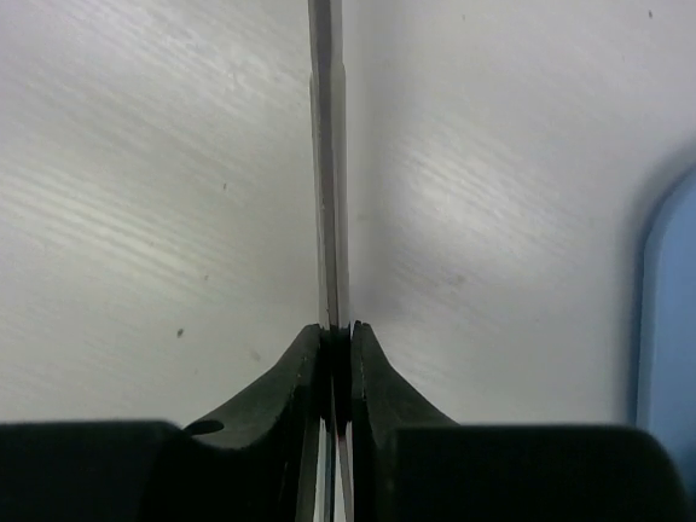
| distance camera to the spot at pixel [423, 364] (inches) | 6 |
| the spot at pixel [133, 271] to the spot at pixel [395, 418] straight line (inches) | 4 |
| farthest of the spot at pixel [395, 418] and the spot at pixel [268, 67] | spot at pixel [268, 67] |
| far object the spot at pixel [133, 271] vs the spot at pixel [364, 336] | spot at pixel [133, 271] |
